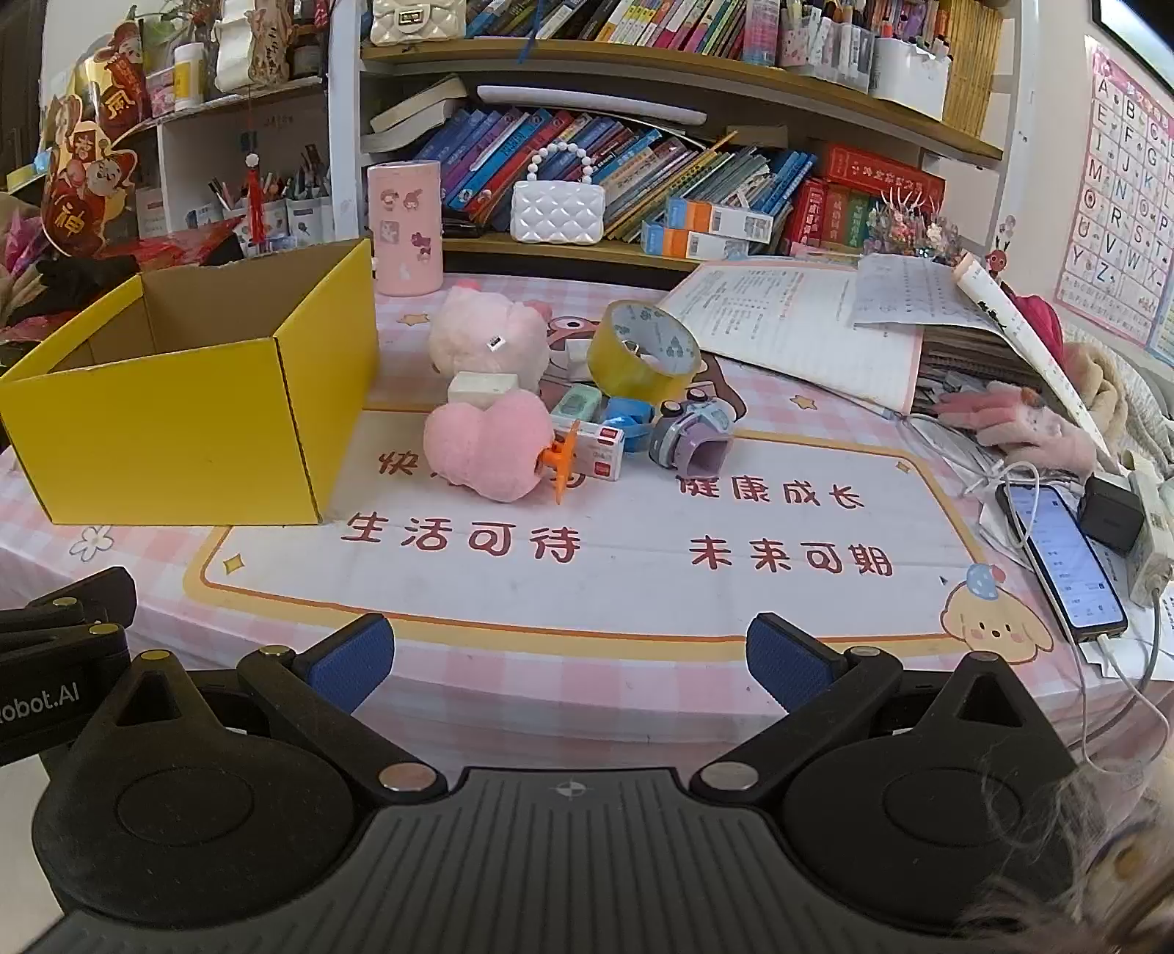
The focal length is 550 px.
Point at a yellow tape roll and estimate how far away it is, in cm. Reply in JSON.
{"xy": [646, 356], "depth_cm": 39.3}
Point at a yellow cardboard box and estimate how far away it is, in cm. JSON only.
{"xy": [202, 395], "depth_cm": 23.3}
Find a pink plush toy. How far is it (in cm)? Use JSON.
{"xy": [486, 332], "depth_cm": 33.4}
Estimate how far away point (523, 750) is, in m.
0.24
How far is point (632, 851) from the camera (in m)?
0.04
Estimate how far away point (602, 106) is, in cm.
60.1
